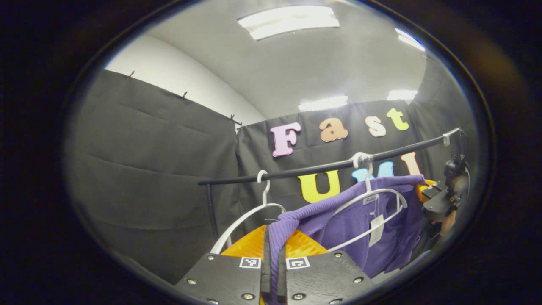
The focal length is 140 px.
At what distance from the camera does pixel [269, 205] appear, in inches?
13.0 inches
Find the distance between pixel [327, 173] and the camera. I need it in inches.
37.0 inches
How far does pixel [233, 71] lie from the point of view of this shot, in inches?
63.4 inches
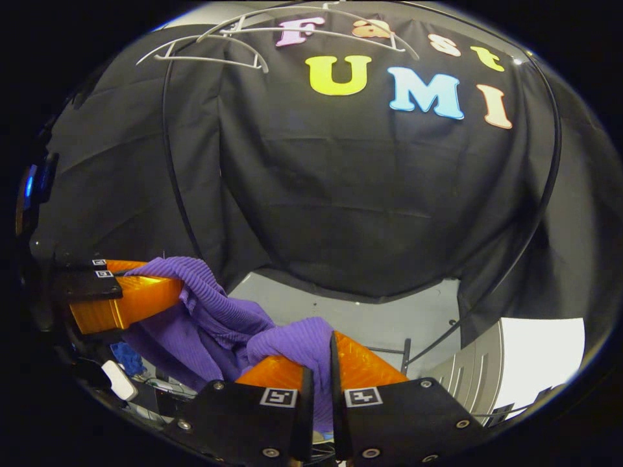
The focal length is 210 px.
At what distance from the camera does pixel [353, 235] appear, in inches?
39.9 inches
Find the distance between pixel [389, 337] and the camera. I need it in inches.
34.0 inches
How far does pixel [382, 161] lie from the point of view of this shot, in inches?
32.8 inches
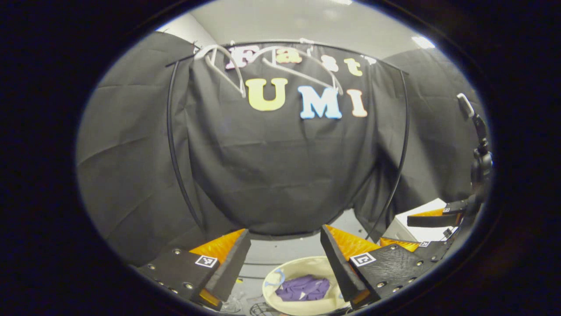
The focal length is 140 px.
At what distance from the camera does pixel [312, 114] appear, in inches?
39.4 inches
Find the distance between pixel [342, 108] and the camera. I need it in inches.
40.1 inches
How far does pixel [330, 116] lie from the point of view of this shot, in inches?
40.1 inches
